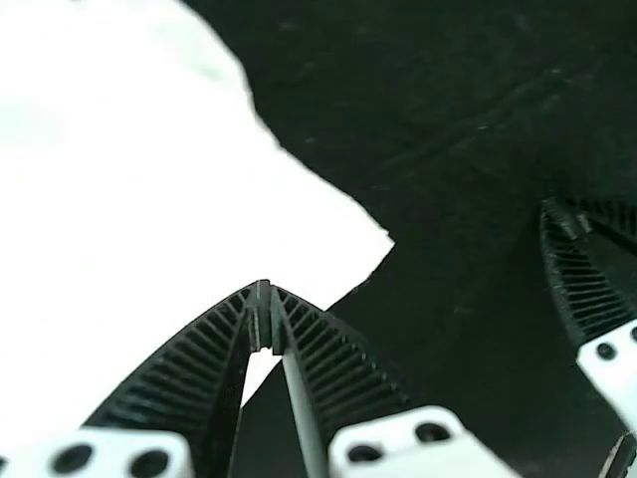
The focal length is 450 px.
how far is the white shirt located at x=119, y=179 from point x=79, y=395 in real life
Report lengths in mm. -> 103 mm
which one is more distant the white shirt located at x=119, y=179 or point x=251, y=306 -> The white shirt located at x=119, y=179
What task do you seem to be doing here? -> You seem to be handling a piece of white, cloth-like material on a dark surface, perhaps to fold or spread it.
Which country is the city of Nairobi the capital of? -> Nairobi is the capital of Kenya.
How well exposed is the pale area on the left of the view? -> Badly overexposed, with most detail washed out.
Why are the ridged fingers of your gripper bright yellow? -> They aren't yellow; the ridged fingers are black.
